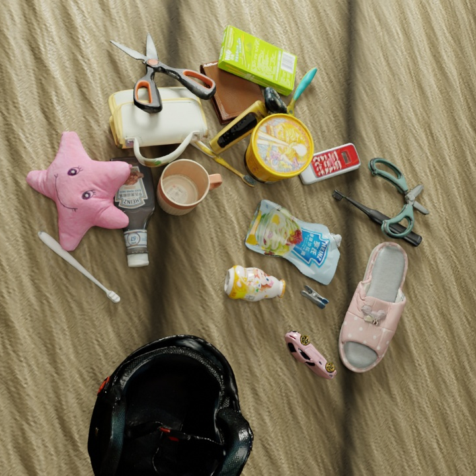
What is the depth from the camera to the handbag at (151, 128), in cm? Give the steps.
Edge pixels: (110, 126), (207, 126)
Real span parallel to the image plane ~ 17.1 cm
Span in the image = 207 - 110 = 97 px
Focal length ~ 610 px
Depth = focal length * real span / span in the image = 610 * 17.1 / 97 = 107.5 cm
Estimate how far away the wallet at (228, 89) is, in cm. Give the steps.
Edge pixels: (206, 62), (229, 122)
Real span parallel to the image plane ~ 12.5 cm
Span in the image = sqrt((229 - 206)**2 + (122 - 62)**2) = 64 px
Depth = focal length * real span / span in the image = 610 * 12.5 / 64 = 119.1 cm
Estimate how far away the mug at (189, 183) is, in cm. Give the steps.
Edge pixels: (159, 206), (203, 166)
Real span parallel to the image plane ~ 10.5 cm
Span in the image = sqrt((203 - 159)**2 + (206 - 166)**2) = 59 px
Depth = focal length * real span / span in the image = 610 * 10.5 / 59 = 108.6 cm
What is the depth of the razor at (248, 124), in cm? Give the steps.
Edge pixels: (209, 145), (282, 100)
Real span parallel to the image plane ~ 16.2 cm
Span in the image = sqrt((282 - 209)**2 + (145 - 100)**2) = 86 px
Depth = focal length * real span / span in the image = 610 * 16.2 / 86 = 114.9 cm
